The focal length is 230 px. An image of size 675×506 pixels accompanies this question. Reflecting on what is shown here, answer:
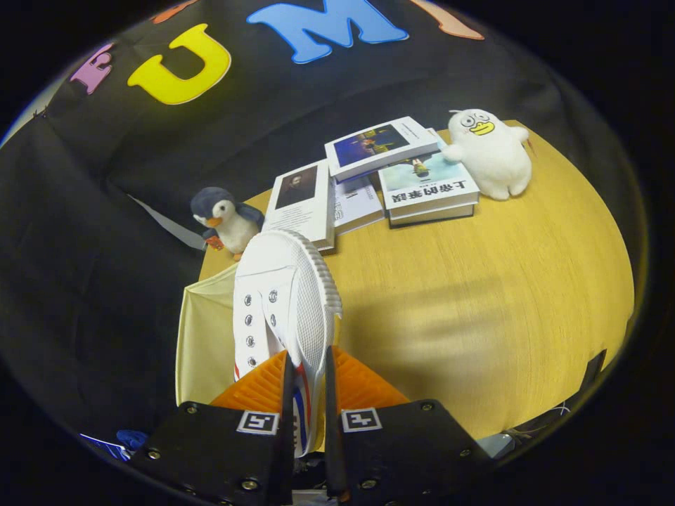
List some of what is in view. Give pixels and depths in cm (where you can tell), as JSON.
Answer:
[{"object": "white duck plush", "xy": [491, 153]}, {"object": "round wooden table", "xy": [485, 294], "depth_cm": 30.7}, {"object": "white canvas shoe", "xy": [283, 302]}, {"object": "penguin plush", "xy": [225, 219], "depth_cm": 46.2}, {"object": "pale cream panel", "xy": [202, 336], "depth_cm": 33.9}]

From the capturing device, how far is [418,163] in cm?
41.2

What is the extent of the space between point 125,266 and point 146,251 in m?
0.131

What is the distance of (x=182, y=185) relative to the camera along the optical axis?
735mm

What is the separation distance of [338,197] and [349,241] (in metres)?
0.126

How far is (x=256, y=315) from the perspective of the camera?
0.150 metres

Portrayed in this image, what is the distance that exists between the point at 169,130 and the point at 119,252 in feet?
1.914

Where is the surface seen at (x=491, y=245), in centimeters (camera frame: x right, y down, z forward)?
(27.0, -1.8, 33.9)

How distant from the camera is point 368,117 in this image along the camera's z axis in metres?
0.598

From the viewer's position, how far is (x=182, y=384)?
0.240 meters

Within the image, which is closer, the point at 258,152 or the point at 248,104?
the point at 248,104

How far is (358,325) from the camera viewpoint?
0.378m

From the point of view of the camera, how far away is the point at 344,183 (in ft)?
1.755

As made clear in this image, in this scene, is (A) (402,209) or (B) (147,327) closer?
(A) (402,209)

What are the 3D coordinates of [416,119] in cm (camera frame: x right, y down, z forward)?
(26.8, -48.7, 59.1)

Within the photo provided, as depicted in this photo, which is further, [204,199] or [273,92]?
[273,92]

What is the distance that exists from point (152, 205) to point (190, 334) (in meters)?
0.849

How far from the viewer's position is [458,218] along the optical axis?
39.4cm
